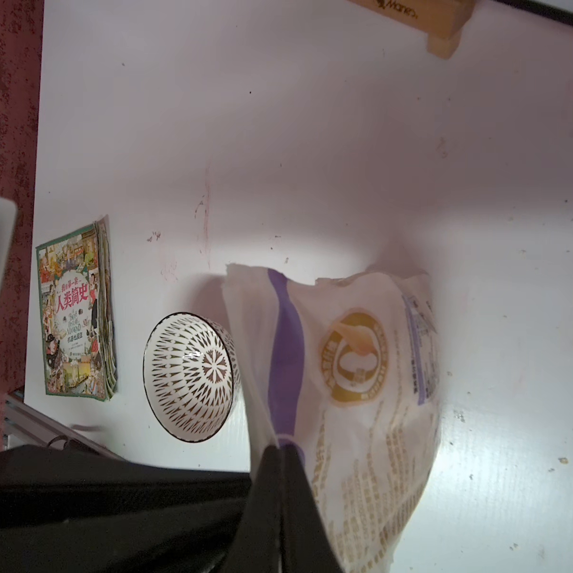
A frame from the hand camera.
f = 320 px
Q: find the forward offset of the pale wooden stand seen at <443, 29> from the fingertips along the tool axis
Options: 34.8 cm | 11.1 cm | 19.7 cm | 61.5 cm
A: 19.7 cm
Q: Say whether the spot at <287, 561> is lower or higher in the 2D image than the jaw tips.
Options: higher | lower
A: lower
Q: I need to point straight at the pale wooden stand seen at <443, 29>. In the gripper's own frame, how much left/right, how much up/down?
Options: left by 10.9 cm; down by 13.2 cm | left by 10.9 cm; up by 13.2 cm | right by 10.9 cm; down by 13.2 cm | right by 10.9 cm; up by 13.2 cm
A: right by 10.9 cm; up by 13.2 cm
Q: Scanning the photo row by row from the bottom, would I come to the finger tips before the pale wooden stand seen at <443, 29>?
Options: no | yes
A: yes
